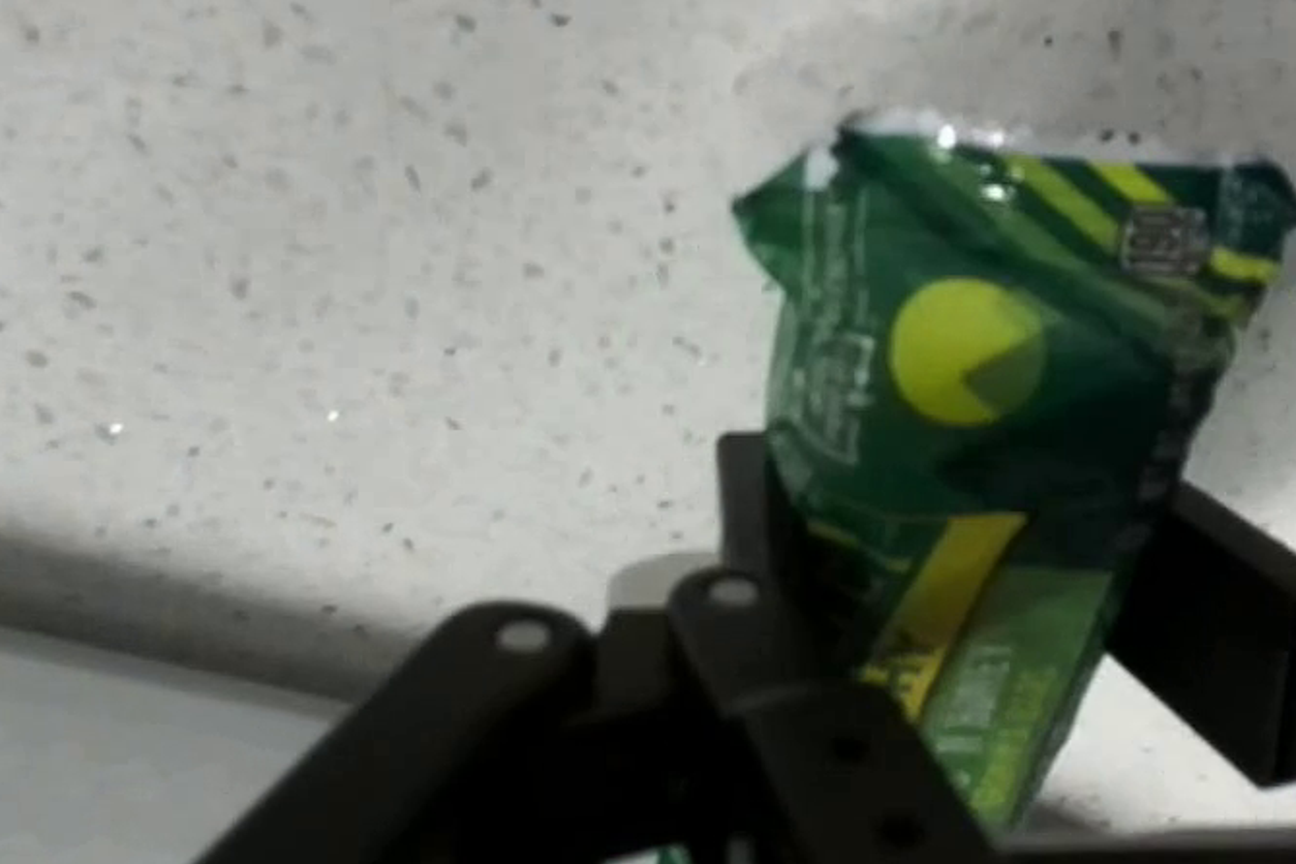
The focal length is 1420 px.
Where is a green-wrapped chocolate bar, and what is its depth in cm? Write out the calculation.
Location: (1025, 279)
Opposite edges: (778, 333), (1158, 509)
Apparent span = sqrt((1158 - 778)^2 + (509 - 333)^2) = 419 px
Physical span ≈ 4.1 cm
Distance = focal length * physical span / apparent span = 1420 * 4.1 / 419 = 13.9 cm
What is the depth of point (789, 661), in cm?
11.4
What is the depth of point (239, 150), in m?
0.183
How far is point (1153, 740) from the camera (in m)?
0.264
